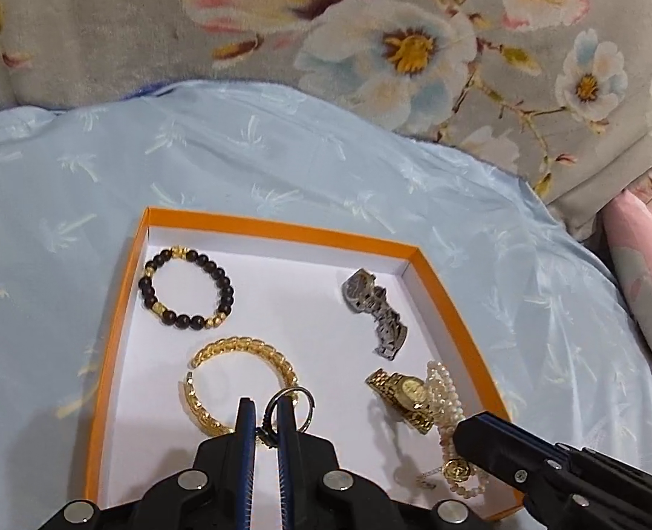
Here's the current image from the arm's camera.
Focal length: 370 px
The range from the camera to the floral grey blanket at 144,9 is 290 millimeters.
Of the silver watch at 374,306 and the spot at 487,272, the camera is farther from the spot at 487,272.
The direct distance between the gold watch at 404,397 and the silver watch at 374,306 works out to 75 millimeters.
